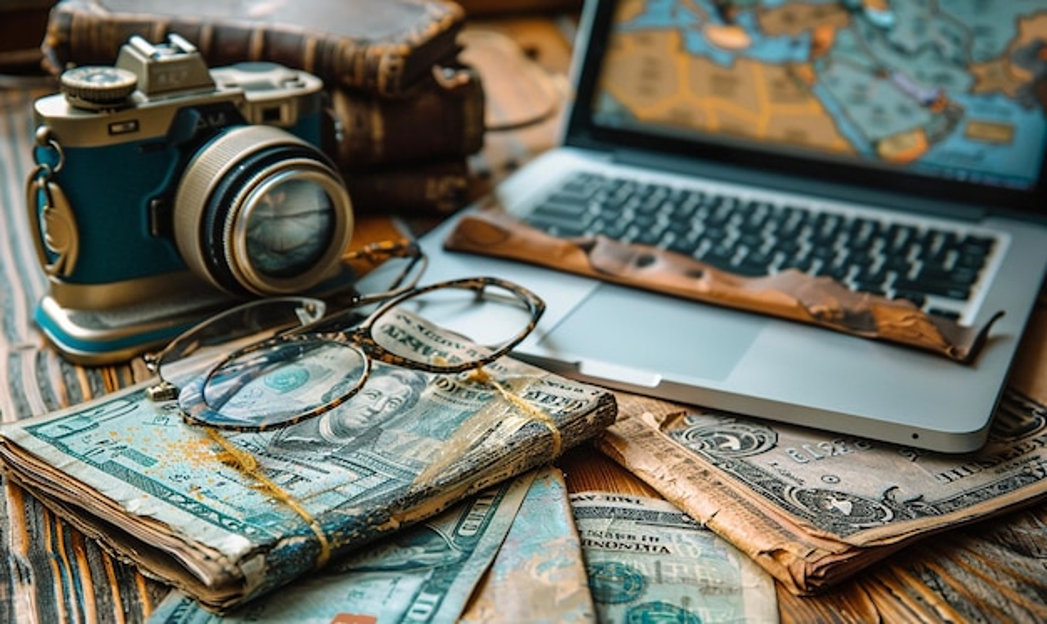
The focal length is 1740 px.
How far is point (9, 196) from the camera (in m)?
0.87
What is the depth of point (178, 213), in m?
0.71
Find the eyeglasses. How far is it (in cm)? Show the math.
Position in the image: (340, 350)
Edge pixels: (153, 390), (544, 303)
Apparent span = √((544 − 153)² + (390 − 303)²) = 401 px
True span ≈ 15.8 cm
Distance = focal length × true span / apparent span = 1740 × 15.8 / 401 = 68.6 cm
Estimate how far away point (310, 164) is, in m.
0.70
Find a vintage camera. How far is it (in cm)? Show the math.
Position in the image: (178, 196)
Edge pixels: (40, 263), (325, 119)
Apparent span = √((325 − 40)² + (263 − 119)²) = 319 px
True span ≈ 13.0 cm
Distance = focal length × true span / apparent span = 1740 × 13.0 / 319 = 70.9 cm
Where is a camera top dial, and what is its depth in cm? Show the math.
Position in the image: (97, 86)
Edge pixels: (62, 87), (137, 84)
Apparent span = √((137 − 62)² + (87 − 84)²) = 75 px
True span ≈ 3.0 cm
Distance = focal length × true span / apparent span = 1740 × 3.0 / 75 = 69.6 cm
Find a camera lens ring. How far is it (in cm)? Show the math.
Position in the image: (238, 201)
Edge pixels: (179, 251), (330, 164)
Apparent span = √((330 − 179)² + (251 − 164)²) = 174 px
True span ≈ 7.0 cm
Distance = focal length × true span / apparent span = 1740 × 7.0 / 174 = 70.0 cm
